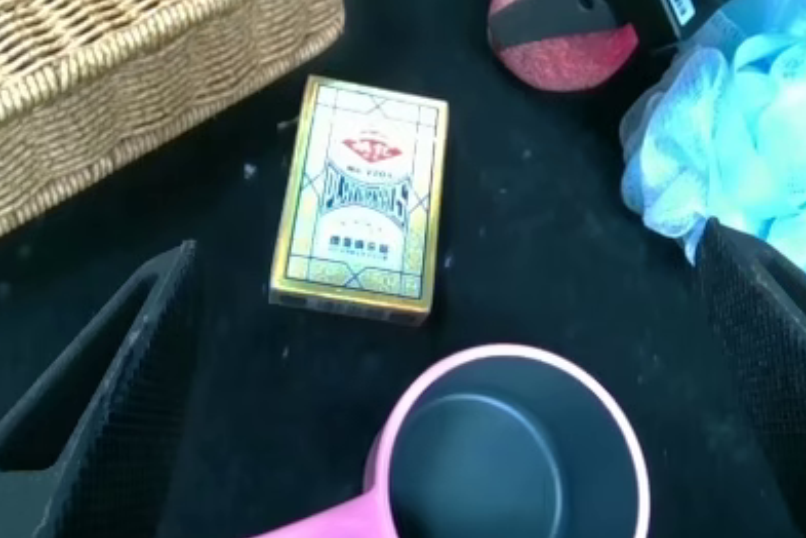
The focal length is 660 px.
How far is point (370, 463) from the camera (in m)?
0.224
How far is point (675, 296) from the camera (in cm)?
29.4
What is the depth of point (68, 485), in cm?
6.7
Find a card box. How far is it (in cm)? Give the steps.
Location: (359, 198)
Edges: (286, 188), (440, 213)
Span in the image = √((440 − 286)² + (213 − 188)²) = 156 px
Actual span ≈ 6.1 cm
Distance = focal length × actual span ÷ span in the image = 660 × 6.1 ÷ 156 = 25.8 cm
